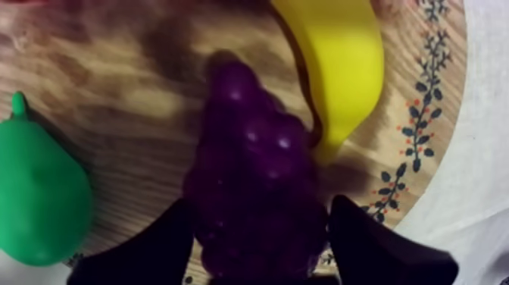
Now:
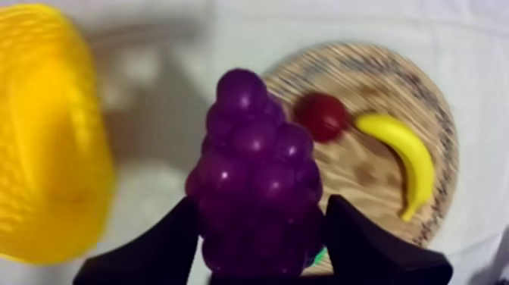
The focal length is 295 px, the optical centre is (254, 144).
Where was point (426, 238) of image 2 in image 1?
[395, 206]
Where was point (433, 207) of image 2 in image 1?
[410, 133]
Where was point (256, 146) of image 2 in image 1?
moved
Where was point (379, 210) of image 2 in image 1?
hidden
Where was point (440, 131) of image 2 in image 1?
out of view
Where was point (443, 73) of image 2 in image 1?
out of view
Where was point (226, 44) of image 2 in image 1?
out of view
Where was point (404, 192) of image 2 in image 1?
[318, 93]
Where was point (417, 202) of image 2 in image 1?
[342, 117]
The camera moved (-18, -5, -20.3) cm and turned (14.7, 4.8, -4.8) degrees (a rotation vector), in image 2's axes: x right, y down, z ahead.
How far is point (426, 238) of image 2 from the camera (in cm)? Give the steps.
Same point in image 1: (395, 206)
Lens distortion: too large to triangulate
Estimated depth ~ 35.7 cm
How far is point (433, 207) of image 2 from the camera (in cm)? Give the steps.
Same point in image 1: (410, 133)
Lens distortion: too large to triangulate
Estimated depth ~ 35.1 cm
